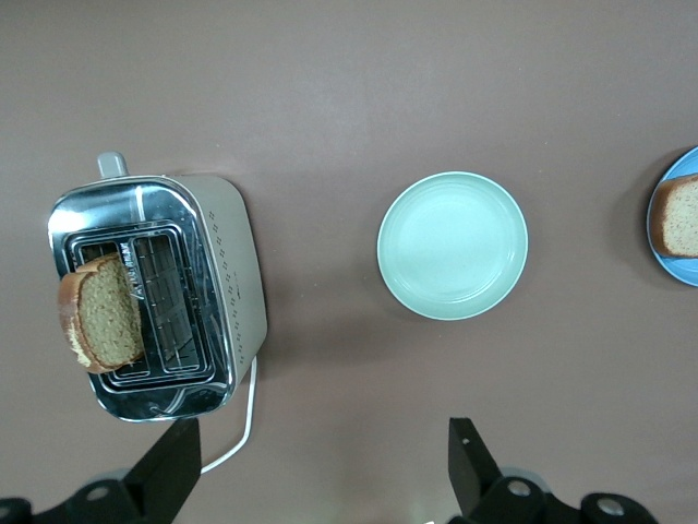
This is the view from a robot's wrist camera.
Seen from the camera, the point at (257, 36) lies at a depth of 52.6 cm.
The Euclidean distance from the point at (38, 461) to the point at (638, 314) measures 93.2 cm.
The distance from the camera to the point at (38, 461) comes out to 65.7 cm.
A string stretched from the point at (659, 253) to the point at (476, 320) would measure 25.4 cm.
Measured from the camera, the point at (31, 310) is 60.7 cm away.
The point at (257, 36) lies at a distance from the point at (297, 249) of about 27.4 cm.
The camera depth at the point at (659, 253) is 55.6 cm.
